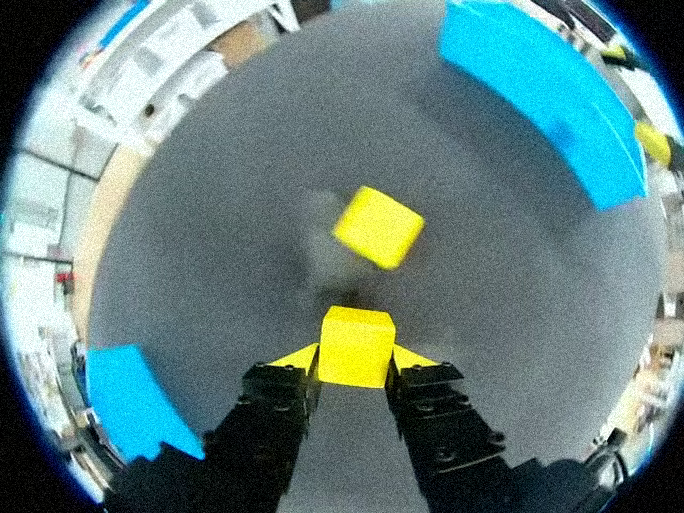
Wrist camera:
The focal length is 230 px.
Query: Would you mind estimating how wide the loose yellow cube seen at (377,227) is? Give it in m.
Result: approximately 0.04 m
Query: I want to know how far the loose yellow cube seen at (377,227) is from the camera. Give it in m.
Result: approximately 0.11 m
